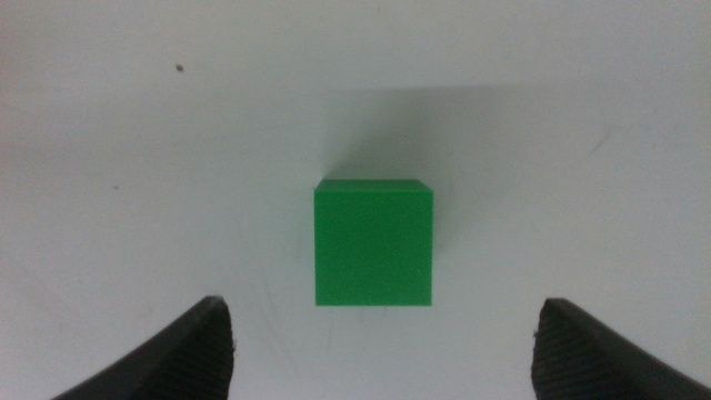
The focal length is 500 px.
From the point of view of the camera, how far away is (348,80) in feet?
0.803

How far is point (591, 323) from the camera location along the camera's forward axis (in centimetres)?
10.2

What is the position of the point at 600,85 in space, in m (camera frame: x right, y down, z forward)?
(0.119, -0.055, 0.246)

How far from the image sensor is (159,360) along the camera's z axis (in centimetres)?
8.5

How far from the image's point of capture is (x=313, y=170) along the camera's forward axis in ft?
0.823

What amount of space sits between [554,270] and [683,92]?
0.351 feet

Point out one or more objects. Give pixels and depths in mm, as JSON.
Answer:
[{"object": "green cube", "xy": [372, 243], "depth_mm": 202}]

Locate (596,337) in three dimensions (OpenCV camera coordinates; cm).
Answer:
(4.5, 2.6, 9.6)

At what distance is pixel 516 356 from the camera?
10.54 inches

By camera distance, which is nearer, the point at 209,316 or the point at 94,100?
the point at 209,316

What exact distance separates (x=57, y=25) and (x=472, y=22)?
19.7 centimetres

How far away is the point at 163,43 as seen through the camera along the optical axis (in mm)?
241

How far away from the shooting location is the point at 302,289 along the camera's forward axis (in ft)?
0.855

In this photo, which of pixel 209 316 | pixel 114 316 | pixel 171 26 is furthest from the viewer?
pixel 114 316

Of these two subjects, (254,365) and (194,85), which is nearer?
(194,85)

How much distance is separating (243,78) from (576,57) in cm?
16.1

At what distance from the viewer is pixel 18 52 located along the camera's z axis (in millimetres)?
240
